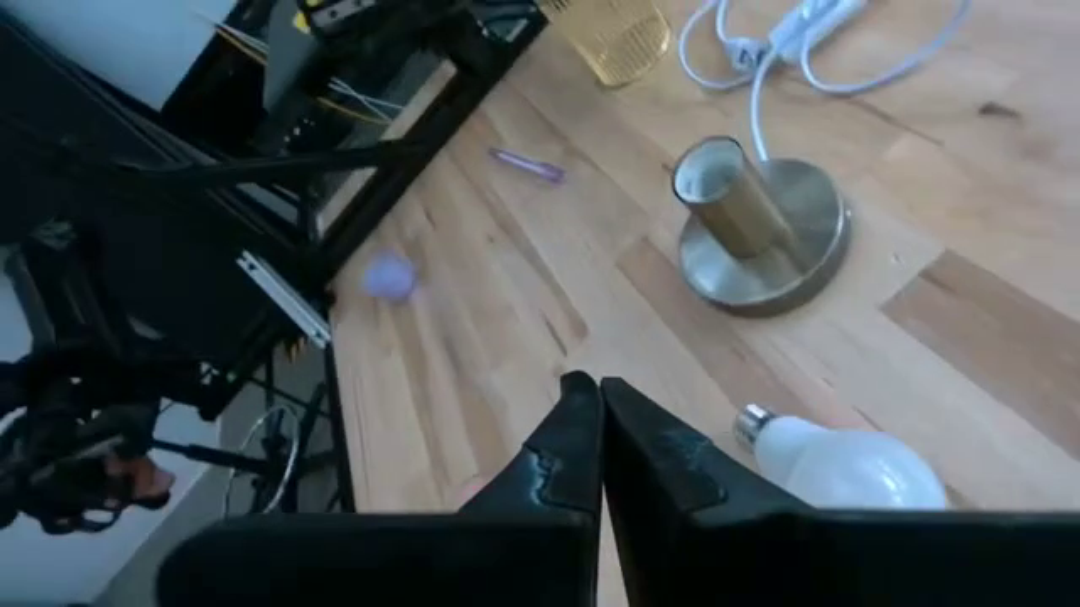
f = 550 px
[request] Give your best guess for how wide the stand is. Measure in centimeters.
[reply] 8.7 centimetres
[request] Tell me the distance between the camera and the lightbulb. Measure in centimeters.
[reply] 22.4 centimetres
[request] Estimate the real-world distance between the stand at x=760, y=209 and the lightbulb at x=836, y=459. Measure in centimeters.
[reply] 12.8 centimetres
